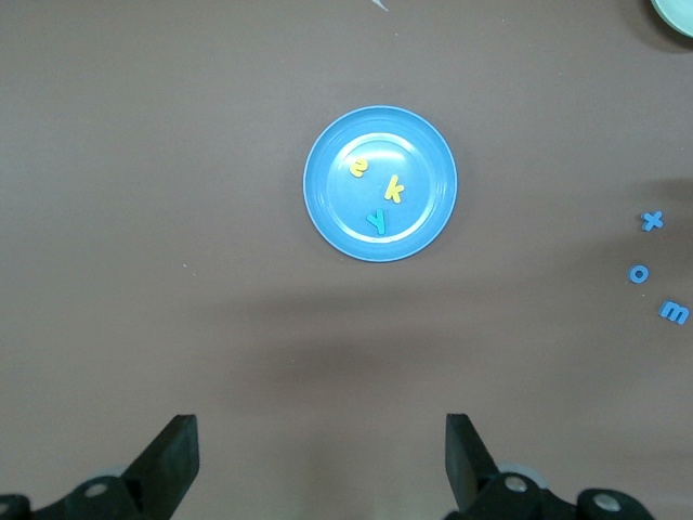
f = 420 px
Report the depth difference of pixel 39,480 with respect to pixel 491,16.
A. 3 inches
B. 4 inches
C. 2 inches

B

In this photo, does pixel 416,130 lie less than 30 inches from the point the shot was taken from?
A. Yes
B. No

A

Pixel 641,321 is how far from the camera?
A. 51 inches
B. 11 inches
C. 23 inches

C

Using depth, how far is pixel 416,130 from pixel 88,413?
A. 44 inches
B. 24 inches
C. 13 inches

B

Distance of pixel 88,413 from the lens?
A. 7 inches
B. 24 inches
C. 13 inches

B

